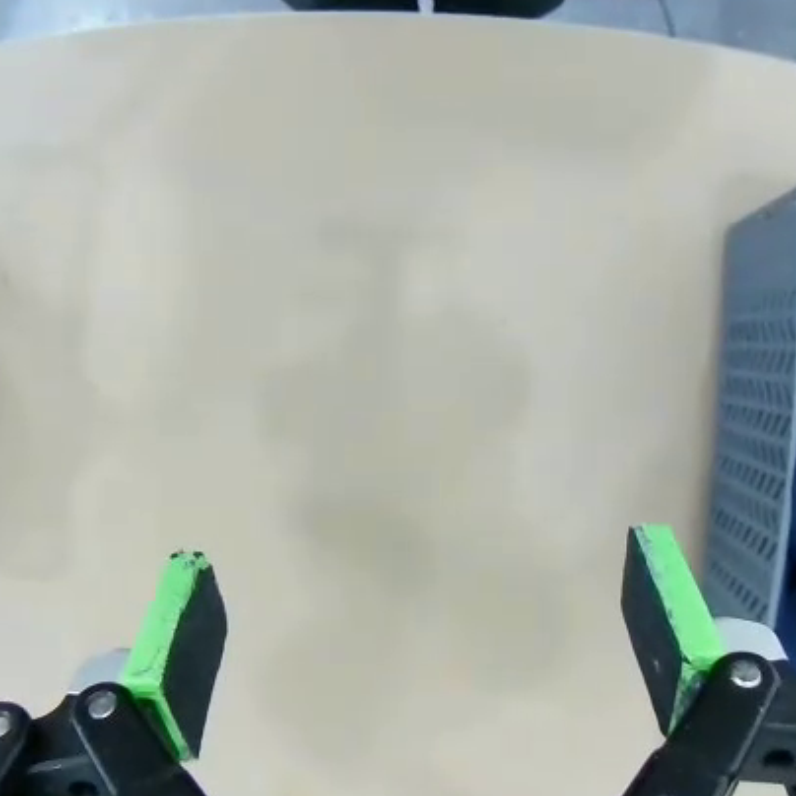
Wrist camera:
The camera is 45.9 cm above the table.
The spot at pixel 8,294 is 0.0 cm above the table.
